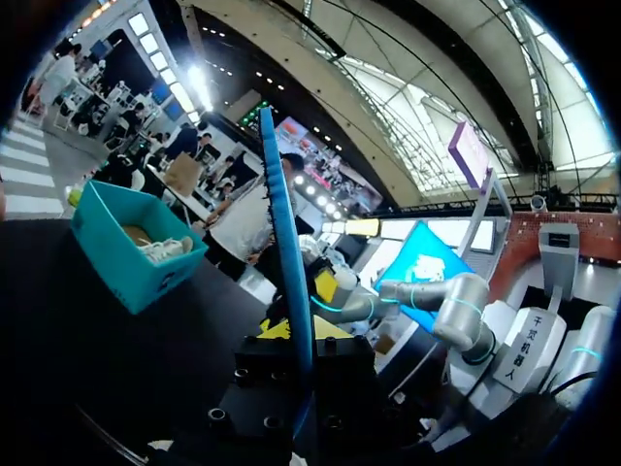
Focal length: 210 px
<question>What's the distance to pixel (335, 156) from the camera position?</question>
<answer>669.5 cm</answer>
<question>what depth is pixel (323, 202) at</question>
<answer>690.8 cm</answer>
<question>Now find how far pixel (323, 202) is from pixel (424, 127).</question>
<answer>408.8 cm</answer>
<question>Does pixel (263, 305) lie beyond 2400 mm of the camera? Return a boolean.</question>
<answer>false</answer>
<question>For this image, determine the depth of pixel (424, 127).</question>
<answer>430.5 cm</answer>
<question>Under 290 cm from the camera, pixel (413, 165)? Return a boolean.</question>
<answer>false</answer>
